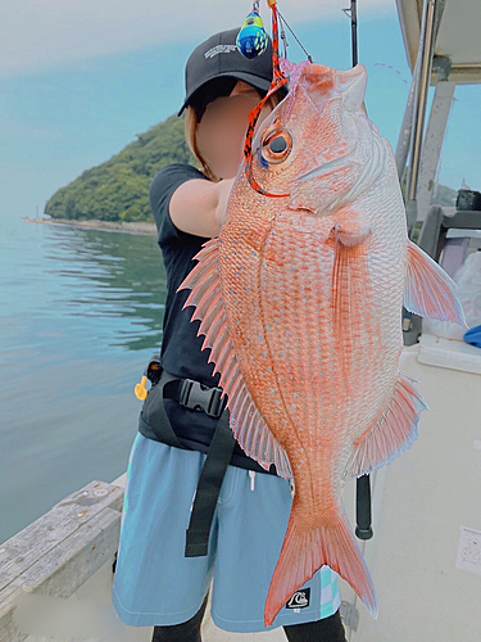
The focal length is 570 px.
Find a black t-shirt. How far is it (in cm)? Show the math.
Pixel: (180, 320)
Opposite edges: (162, 168), (203, 451)
Span in the image = sqrt((203 - 162)**2 + (451 - 168)**2) = 286 px
Physical span ~ 56.6 cm
Distance from the camera = focal length * physical span / span in the image = 570 * 56.6 / 286 = 112.8 cm
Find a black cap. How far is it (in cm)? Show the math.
Pixel: (226, 64)
Opposite edges: (186, 68), (271, 59)
Span in the image = sqrt((271 - 186)**2 + (68 - 59)**2) = 85 px
Physical span ~ 15.5 cm
Distance from the camera = focal length * physical span / span in the image = 570 * 15.5 / 85 = 103.9 cm
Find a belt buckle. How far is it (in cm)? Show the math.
Pixel: (200, 397)
Opposite edges: (180, 388), (222, 407)
Span in the image = sqrt((222 - 180)**2 + (407 - 388)**2) = 46 px
Physical span ~ 8.9 cm
Distance from the camera = focal length * physical span / span in the image = 570 * 8.9 / 46 = 110.3 cm
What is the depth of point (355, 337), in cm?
73.5
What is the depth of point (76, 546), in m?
1.255
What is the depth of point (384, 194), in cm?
71.6
